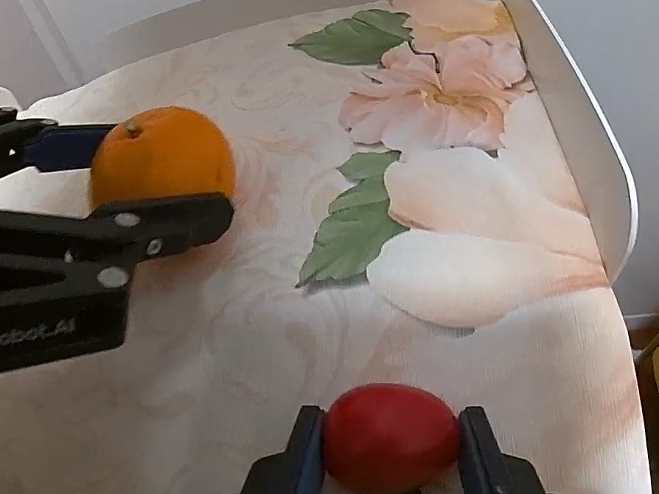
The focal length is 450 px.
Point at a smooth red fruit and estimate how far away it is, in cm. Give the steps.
Position in the image: (388, 437)
Endpoints: (391, 383), (391, 493)
Size in the image = 493 - 383 = 110 px
Physical size ≈ 2.8 cm
Distance from the camera = focal length · physical size / size in the image = 450 · 2.8 / 110 = 11.5 cm
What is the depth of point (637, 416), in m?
0.11
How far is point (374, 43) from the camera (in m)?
0.22
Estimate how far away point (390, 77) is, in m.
0.20
